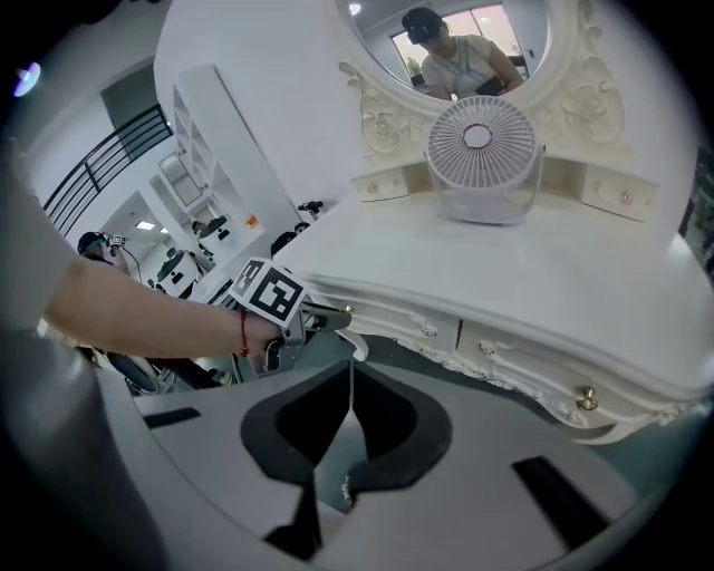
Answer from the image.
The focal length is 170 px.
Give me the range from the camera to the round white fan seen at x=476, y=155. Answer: roughly 151 millimetres
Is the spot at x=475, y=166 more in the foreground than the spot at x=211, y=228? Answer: yes
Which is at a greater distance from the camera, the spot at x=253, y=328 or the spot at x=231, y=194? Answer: the spot at x=231, y=194
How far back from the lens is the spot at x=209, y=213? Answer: roughly 2252 millimetres
